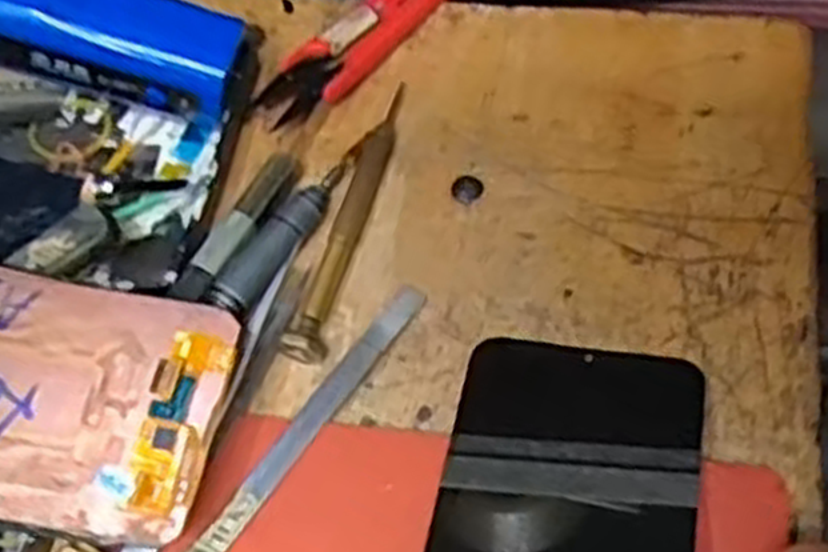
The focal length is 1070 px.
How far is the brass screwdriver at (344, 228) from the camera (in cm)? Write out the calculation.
Edge pixels: (399, 86), (307, 364)
Real span across the line of sight ~ 9.6 cm
Span in pixels = sqrt((399 - 307)**2 + (364 - 86)**2) = 293 px
Distance = focal length * real span / span in pixels = 1070 * 9.6 / 293 = 35.1 cm
